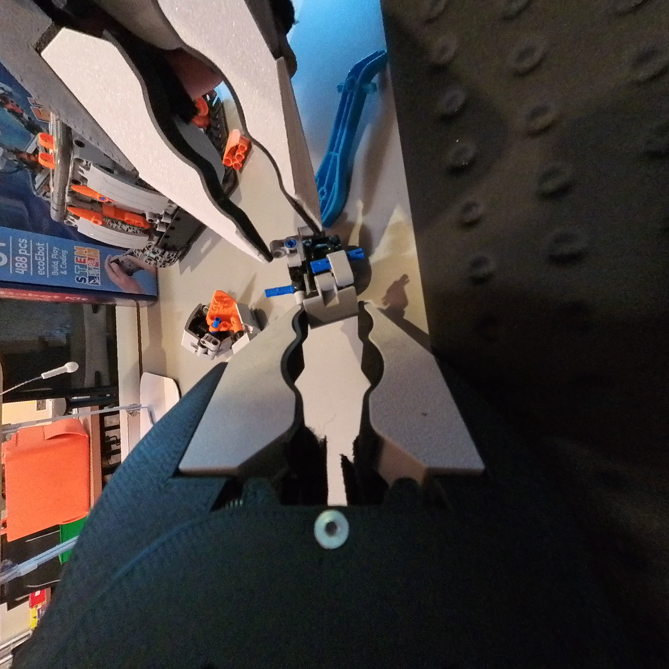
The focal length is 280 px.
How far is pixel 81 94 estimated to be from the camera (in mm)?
102

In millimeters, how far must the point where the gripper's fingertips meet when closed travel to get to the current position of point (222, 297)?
118

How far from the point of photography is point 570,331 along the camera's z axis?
0.085 metres

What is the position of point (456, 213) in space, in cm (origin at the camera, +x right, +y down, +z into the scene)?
(4.7, -4.7, 10.8)

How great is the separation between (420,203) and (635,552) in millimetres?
132

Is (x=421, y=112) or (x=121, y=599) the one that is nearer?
(x=121, y=599)

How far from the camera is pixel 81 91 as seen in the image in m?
0.102

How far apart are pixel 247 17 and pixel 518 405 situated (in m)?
0.157

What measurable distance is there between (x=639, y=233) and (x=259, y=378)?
113 mm

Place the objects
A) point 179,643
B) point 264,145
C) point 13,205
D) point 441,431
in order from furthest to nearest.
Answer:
point 13,205 > point 264,145 > point 441,431 > point 179,643

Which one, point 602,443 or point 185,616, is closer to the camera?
point 185,616

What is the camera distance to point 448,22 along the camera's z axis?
0.110 m

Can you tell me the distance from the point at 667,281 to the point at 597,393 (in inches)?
1.31

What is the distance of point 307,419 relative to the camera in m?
0.196

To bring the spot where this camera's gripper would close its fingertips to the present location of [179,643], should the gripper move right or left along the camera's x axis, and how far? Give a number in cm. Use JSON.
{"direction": "left", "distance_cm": 2.1}

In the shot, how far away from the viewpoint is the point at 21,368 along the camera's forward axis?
104.3 centimetres

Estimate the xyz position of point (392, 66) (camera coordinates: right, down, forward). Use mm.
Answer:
(27, -124, 130)

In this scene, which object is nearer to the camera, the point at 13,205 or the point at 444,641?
the point at 444,641

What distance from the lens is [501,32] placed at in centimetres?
9.7

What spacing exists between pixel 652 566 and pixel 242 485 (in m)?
0.109

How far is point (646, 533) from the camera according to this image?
7.5 centimetres

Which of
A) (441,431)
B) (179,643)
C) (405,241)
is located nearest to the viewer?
(179,643)

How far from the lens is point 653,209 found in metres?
0.073

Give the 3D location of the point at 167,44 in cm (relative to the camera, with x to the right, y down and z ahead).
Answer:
(-6.9, -11.9, 11.5)

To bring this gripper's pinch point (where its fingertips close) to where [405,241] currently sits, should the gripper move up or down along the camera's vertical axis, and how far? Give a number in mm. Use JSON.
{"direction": "up", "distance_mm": 33}

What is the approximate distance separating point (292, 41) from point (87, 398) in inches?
64.66

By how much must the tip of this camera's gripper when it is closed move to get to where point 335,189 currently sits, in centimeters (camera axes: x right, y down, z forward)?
(0.0, -6.9, 1.3)
